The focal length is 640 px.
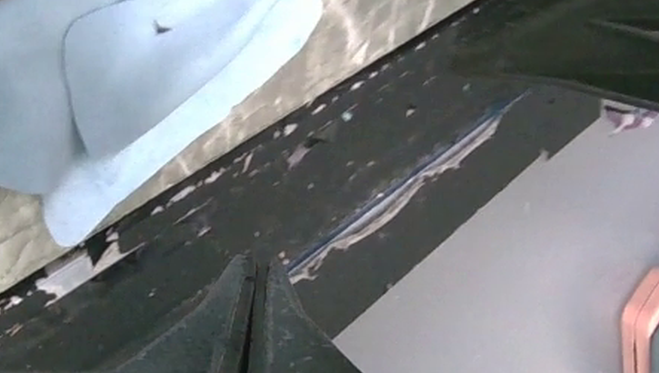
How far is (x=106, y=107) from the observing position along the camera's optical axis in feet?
0.615

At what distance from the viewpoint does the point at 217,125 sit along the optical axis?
9.11 inches

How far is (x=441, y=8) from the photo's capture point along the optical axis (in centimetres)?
29.8

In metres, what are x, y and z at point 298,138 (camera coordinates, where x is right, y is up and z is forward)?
(-0.013, 0.019, 0.260)

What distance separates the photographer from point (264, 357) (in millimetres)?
86

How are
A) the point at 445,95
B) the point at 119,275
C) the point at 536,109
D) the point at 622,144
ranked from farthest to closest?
the point at 622,144 → the point at 536,109 → the point at 445,95 → the point at 119,275

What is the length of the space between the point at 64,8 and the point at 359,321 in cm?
21.0

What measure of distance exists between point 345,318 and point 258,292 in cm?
20.6

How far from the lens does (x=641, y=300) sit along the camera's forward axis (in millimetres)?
627

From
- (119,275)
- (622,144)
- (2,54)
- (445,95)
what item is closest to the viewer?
(2,54)

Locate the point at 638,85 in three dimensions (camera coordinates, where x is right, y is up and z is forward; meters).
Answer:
(0.085, 0.028, 0.182)

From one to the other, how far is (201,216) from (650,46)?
6.08 inches

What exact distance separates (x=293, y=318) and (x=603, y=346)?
1.990 ft

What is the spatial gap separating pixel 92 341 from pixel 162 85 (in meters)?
0.096

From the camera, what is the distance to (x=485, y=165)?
362 mm

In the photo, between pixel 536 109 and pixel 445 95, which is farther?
pixel 536 109

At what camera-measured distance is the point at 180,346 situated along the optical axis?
89 mm

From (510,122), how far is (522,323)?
17.6cm

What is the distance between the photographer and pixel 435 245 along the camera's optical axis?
0.351m

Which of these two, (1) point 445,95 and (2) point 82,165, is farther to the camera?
(1) point 445,95

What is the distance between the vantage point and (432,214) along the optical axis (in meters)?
0.339

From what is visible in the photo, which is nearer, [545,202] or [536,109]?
[536,109]

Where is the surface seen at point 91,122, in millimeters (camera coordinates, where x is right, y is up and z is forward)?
(-71, 19, 187)
